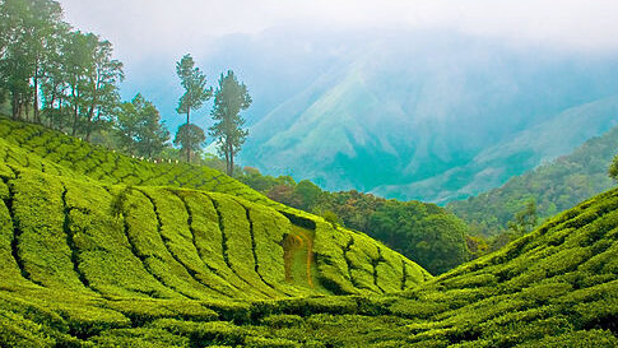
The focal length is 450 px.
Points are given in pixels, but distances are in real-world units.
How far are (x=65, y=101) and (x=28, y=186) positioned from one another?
4542 cm

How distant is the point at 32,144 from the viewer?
1847 inches

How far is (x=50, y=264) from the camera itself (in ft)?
58.6

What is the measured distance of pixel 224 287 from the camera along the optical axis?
21.9 meters

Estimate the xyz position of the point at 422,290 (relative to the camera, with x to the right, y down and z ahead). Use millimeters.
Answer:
(5204, 5320, 20913)

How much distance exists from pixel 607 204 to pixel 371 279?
48.0 ft

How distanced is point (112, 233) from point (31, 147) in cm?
3086

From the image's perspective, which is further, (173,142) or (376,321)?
(173,142)

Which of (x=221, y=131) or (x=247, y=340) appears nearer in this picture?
(x=247, y=340)

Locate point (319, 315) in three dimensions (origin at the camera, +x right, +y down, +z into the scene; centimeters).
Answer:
(36, 513, 1653)

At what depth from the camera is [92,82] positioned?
61243 mm

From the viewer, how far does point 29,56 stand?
179ft

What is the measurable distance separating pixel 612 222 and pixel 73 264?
2176 centimetres

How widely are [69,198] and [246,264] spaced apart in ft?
33.9

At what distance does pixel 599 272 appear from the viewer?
14.7 meters

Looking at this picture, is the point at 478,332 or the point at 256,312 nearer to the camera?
the point at 478,332

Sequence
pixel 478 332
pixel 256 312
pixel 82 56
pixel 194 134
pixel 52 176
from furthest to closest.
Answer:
1. pixel 194 134
2. pixel 82 56
3. pixel 52 176
4. pixel 256 312
5. pixel 478 332

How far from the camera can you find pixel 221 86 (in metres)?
75.4

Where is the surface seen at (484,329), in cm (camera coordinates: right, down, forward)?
(495, 437, 1286)

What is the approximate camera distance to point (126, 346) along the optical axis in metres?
12.3

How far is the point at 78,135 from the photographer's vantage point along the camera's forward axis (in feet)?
220

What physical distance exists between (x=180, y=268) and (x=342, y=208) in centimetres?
4750

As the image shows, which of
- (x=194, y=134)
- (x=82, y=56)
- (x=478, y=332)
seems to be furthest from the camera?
(x=194, y=134)
